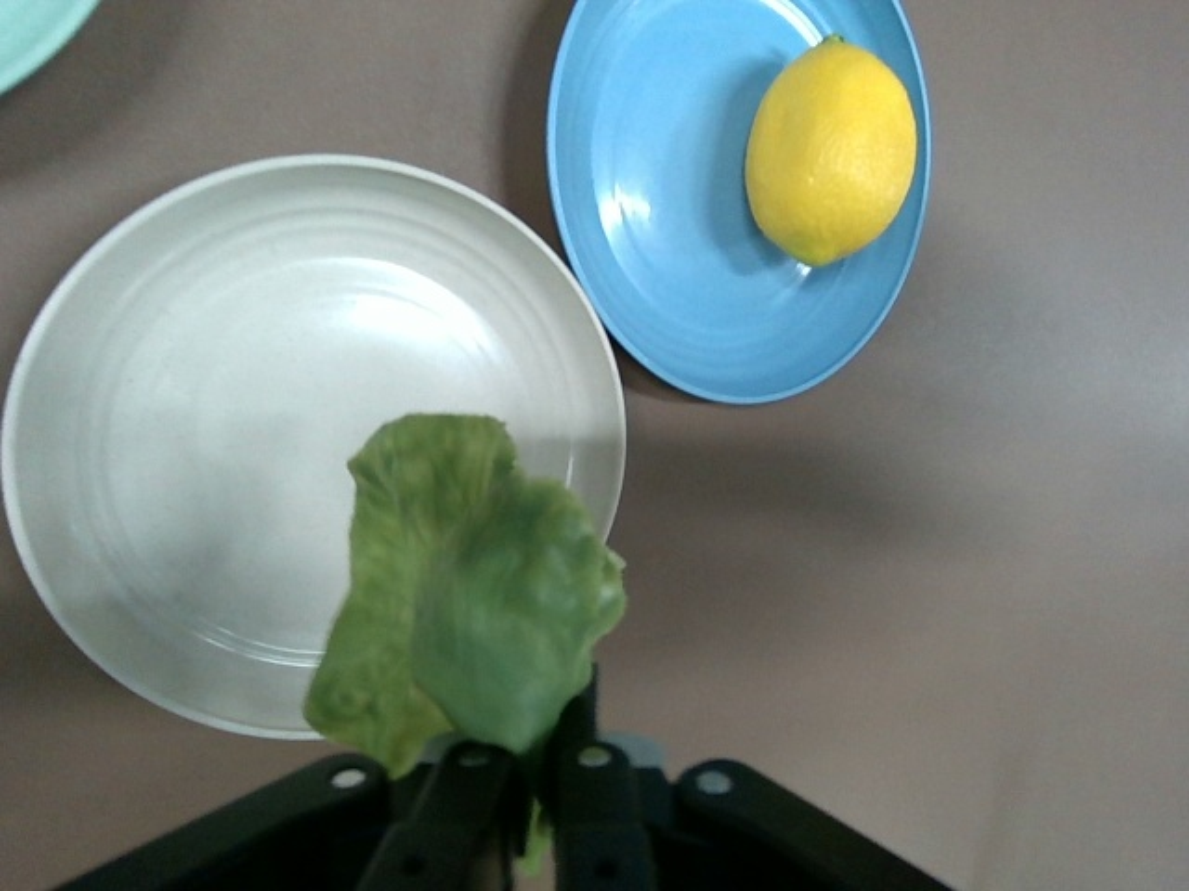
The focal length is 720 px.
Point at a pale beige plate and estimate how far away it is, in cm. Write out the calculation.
Location: (186, 427)
Opposite edges: (45, 604), (547, 248)
Size in pixels = sqrt((547 - 45)^2 + (604 - 248)^2) = 615 px
True size: about 18.7 cm
Distance = focal length * true size / size in pixels = 720 * 18.7 / 615 = 21.9 cm
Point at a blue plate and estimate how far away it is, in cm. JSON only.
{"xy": [651, 205], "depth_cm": 28.9}
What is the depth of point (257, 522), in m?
0.24
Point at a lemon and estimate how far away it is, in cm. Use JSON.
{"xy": [831, 149], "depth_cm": 26.6}
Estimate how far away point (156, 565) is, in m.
0.23
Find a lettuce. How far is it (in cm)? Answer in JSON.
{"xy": [472, 594], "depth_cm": 12.6}
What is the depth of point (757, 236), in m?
0.32
